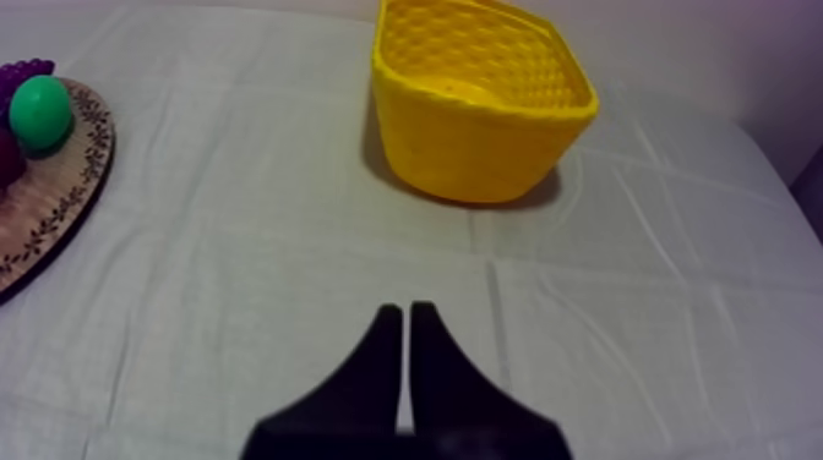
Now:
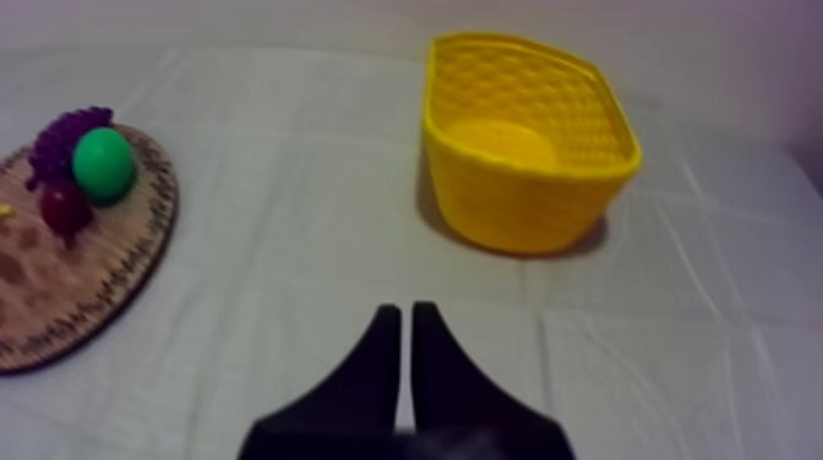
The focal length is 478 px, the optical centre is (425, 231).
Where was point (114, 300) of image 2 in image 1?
[42, 249]
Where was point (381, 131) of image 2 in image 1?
[327, 85]
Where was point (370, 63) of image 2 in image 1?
[319, 22]
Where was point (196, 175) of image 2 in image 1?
[135, 125]
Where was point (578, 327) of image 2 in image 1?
[533, 279]
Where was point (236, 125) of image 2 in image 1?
[179, 78]
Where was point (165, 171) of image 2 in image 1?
[104, 121]
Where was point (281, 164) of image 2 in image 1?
[222, 114]
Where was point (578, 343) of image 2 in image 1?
[534, 295]
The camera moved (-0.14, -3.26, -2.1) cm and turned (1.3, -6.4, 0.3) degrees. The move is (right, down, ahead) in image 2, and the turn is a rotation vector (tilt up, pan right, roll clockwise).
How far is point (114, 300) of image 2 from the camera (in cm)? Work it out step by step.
In image 1: (42, 249)
Lens distortion: too large to triangulate
Depth ~ 30.6 cm
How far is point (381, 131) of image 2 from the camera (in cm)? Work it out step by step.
In image 1: (327, 85)
Lens distortion: too large to triangulate
Depth ~ 49.6 cm
